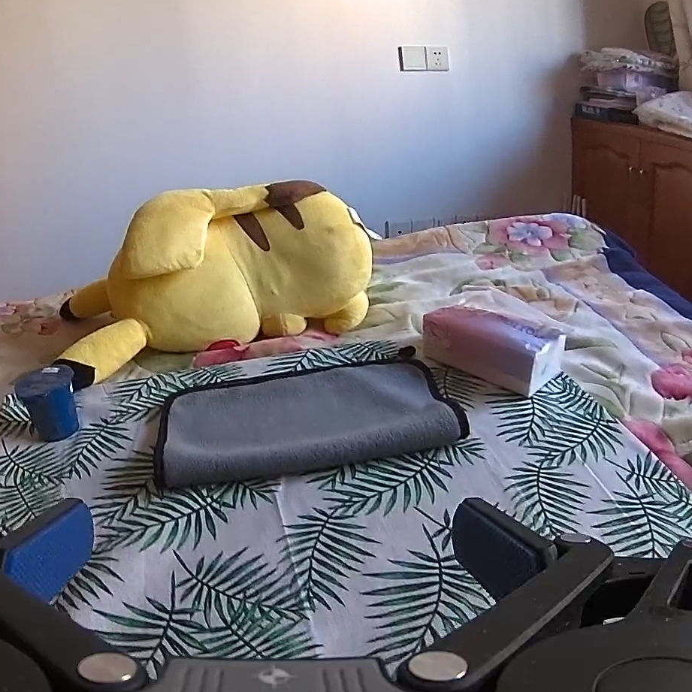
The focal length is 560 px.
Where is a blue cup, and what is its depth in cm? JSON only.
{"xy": [43, 391], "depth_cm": 54.9}
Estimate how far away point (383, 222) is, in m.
1.803
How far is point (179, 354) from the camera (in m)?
0.757
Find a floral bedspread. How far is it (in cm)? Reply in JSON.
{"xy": [624, 346], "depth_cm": 67.2}
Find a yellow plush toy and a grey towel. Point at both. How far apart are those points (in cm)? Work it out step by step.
Yellow plush toy: pixel (210, 265), depth ≈ 74.1 cm
Grey towel: pixel (344, 415), depth ≈ 55.0 cm
Gap in the image plane ≈ 24.3 cm
Depth gap = 74.1 − 55.0 = 19.1 cm
Total distance = √(gap in the image plane² + depth gap²) = √(24.3² + 19.1²) = 30.9 cm
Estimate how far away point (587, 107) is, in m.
1.566
